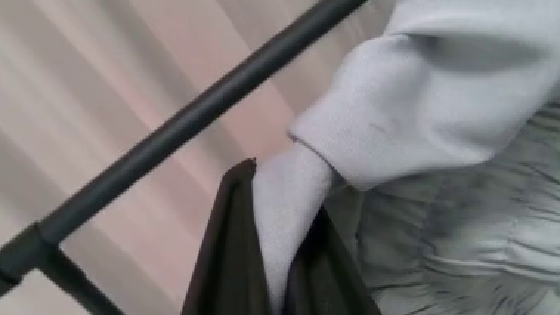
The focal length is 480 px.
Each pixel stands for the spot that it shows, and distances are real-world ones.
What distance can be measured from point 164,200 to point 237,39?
1.400ft

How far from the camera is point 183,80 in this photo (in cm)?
109.8

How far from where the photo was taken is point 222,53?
3.626 ft

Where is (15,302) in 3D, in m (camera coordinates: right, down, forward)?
(-0.664, 0.364, 1.107)

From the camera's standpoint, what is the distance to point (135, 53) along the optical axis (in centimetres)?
104.2

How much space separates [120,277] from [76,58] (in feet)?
1.815

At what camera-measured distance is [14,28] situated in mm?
941

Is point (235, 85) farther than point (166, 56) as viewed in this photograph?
No

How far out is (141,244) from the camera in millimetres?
1191

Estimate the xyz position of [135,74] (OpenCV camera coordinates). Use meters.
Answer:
(-0.324, -0.186, 1.054)

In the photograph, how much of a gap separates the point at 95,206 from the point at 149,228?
835mm

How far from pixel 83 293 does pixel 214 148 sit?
2.568 feet

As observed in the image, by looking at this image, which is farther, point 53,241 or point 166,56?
point 166,56

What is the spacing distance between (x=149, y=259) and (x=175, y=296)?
0.129 meters

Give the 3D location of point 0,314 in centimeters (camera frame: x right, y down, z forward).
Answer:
(-70.7, 39.7, 111.0)

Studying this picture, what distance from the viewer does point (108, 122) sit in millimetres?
1067

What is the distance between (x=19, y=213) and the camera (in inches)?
39.95

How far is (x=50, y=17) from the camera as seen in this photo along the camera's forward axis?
96.2cm

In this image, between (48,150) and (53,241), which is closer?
(53,241)

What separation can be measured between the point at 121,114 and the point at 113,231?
302mm

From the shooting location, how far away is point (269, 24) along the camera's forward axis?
3.644ft
